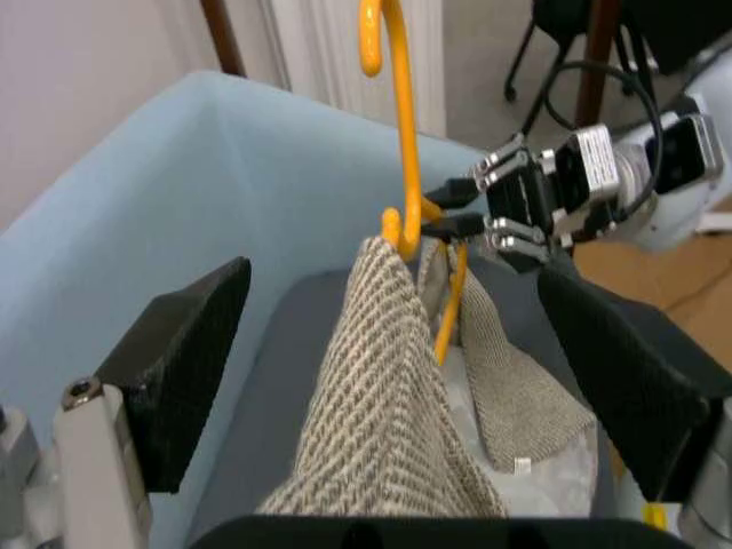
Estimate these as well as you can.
### Judging from the image, how far is the surface at (538, 249) from the surface at (307, 76)?
A. 151 centimetres
B. 103 centimetres
B.

### which one is more distant the surface at (538, 249) or the surface at (129, 108)
A. the surface at (538, 249)
B. the surface at (129, 108)
B.

### Estimate the distance that separates the surface at (129, 108) and the surface at (341, 265).
A. 46 centimetres
B. 74 centimetres
A.

### What's the depth of the surface at (81, 308) in this frame?
A. 46 centimetres
B. 25 centimetres
C. 84 centimetres
A.

### How far apart are the surface at (81, 308) and the surface at (350, 31) in real space, point to point?
A. 156 centimetres
B. 271 centimetres
C. 52 centimetres
D. 90 centimetres
D.

